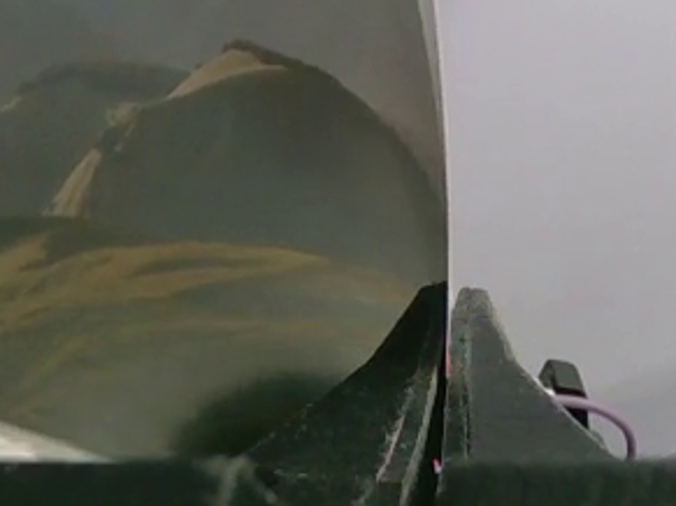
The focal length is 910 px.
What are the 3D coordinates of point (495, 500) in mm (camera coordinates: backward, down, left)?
(-34, 9, -6)

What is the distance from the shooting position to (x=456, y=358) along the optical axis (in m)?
0.110

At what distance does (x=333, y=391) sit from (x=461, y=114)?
2.317 ft

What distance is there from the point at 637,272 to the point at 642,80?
19.4cm

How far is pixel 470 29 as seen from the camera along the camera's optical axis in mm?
748

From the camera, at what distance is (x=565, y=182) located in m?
0.806

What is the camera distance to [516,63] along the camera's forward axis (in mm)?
758

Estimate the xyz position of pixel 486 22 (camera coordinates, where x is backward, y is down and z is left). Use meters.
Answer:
(-0.744, -0.194, -0.124)

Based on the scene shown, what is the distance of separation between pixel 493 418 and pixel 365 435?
1.3cm

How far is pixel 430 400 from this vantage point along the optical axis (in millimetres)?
100

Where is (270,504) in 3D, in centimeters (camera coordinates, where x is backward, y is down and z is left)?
(-4.4, 1.2, 0.3)

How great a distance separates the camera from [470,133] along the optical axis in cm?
79.4

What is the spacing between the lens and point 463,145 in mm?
800

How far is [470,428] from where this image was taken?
88 millimetres

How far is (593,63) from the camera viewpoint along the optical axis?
2.459 feet
